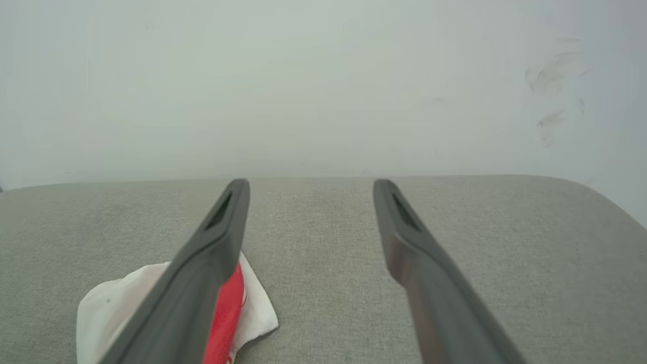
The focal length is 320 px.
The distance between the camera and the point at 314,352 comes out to 258mm.
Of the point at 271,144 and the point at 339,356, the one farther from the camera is the point at 271,144.
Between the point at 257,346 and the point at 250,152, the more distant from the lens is the point at 250,152.
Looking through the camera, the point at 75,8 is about 566mm away.
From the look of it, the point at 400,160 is 685mm from the camera.
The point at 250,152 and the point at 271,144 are 55mm apart.
